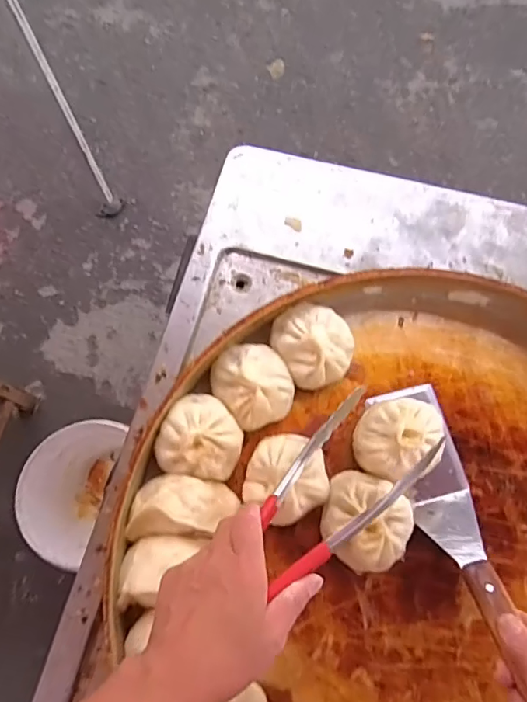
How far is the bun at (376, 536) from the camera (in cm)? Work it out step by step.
Edges: (357, 470), (357, 574)
Physical size ≈ 9.4 cm
Size in pixels = 574 - 470 = 104 px
Focal length ≈ 500 px
Depth = focal length * physical size / size in pixels = 500 * 9.4 / 104 = 45.2 cm
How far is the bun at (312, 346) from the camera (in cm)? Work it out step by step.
Edges: (291, 307), (338, 381)
Physical size ≈ 8.8 cm
Size in pixels = sqrt((338 - 291)^2 + (381 - 307)^2) = 88 px
Depth = focal length * physical size / size in pixels = 500 * 8.8 / 88 = 50.0 cm
